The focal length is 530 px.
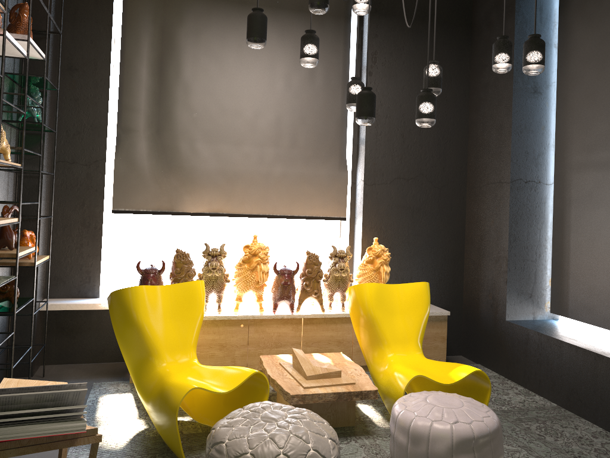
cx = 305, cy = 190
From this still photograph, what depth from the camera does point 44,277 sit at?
445 centimetres

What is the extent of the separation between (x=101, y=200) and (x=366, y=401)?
2758 millimetres

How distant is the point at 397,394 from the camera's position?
128 inches

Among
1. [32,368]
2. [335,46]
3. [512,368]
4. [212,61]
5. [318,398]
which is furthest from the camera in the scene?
[335,46]

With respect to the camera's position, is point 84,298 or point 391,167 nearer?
point 84,298

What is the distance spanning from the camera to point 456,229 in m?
5.26

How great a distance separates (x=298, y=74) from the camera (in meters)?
5.08

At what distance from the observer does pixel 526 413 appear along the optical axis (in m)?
3.79

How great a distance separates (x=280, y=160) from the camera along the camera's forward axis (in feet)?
16.5

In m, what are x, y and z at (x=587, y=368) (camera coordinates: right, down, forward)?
(2.00, 1.26, 3.72)

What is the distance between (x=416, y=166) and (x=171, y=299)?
275 cm

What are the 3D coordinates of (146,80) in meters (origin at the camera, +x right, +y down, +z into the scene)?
(-1.42, -0.98, 4.71)

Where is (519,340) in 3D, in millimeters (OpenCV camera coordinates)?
(1802, 1261, 4433)

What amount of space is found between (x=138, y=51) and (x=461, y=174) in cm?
330

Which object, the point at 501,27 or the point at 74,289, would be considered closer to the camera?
the point at 74,289

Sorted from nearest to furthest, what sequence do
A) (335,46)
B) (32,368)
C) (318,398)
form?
(318,398) < (32,368) < (335,46)

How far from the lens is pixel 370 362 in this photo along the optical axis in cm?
382

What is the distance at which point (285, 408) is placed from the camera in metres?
2.75

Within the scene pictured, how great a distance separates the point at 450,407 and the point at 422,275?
237 centimetres

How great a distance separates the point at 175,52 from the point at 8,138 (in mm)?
1594

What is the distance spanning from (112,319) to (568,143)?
3920 mm

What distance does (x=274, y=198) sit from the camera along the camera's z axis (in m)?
5.00

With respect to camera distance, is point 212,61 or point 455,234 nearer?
point 212,61
